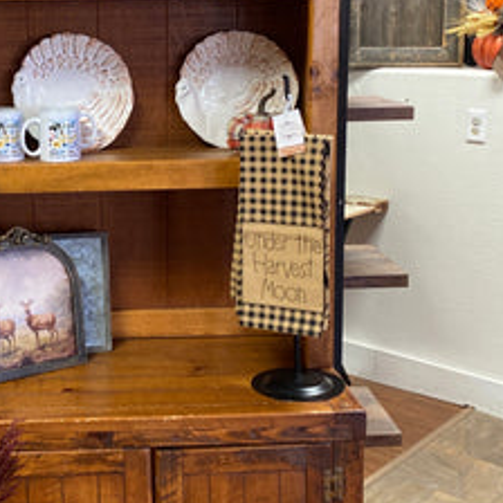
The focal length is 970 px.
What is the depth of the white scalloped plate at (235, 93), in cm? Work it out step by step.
Endpoints: (180, 116), (283, 52)
Physical span ≈ 25.0 cm
Span in the image = √((283 - 180)² + (116 - 52)²) = 121 px
Distance from the camera = focal length · physical span / span in the image = 970 · 25.0 / 121 = 200.4 cm
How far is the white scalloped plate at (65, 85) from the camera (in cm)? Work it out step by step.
Endpoints: (22, 59), (130, 116)
Physical span ≈ 25.2 cm
Span in the image = √((130 - 22)² + (116 - 59)²) = 122 px
Distance from the camera = focal length · physical span / span in the image = 970 · 25.2 / 122 = 200.4 cm
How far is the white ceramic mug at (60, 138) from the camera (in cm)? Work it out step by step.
Endpoints: (20, 132), (92, 132)
Physical span ≈ 13.7 cm
Span in the image = 92 - 20 = 72 px
Distance from the camera = focal length · physical span / span in the image = 970 · 13.7 / 72 = 184.6 cm
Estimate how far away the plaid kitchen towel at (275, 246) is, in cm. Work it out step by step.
Endpoints: (272, 131), (268, 333)
Physical span ≈ 35.6 cm
Span in the image = √((272 - 268)² + (333 - 131)²) = 202 px
Distance from the camera = focal length · physical span / span in the image = 970 · 35.6 / 202 = 171.0 cm
